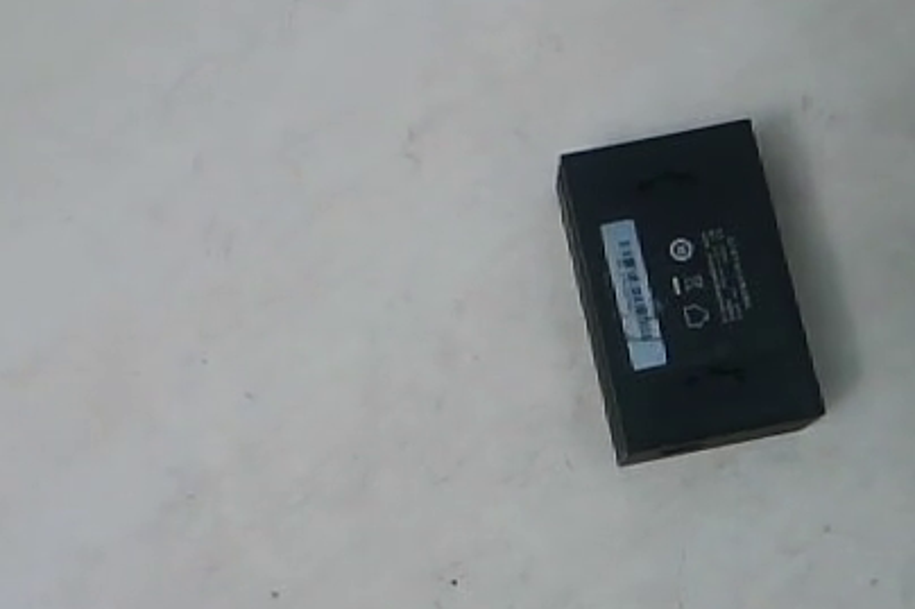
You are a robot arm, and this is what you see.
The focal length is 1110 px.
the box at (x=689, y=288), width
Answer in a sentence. A gripper closing on the box at (x=689, y=288) needs an opening of about 0.054 metres.
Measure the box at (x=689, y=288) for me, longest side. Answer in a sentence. The real-world length of the box at (x=689, y=288) comes to approximately 0.084 metres.
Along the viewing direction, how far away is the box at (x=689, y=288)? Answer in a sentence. The scene depth at the box at (x=689, y=288) is 0.289 metres.
